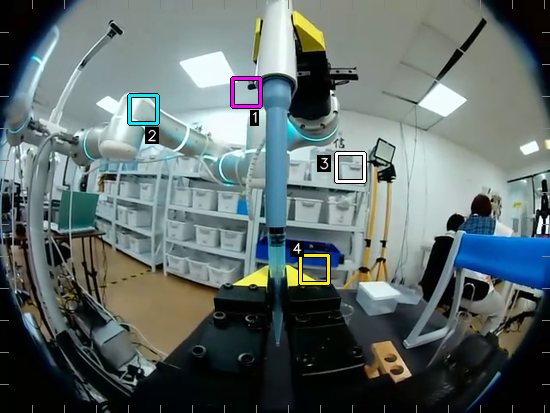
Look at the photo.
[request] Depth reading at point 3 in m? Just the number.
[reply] 1.77
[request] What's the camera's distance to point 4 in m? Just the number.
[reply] 2.03
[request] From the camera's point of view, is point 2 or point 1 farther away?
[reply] point 1
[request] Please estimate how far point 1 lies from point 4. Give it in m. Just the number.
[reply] 2.53
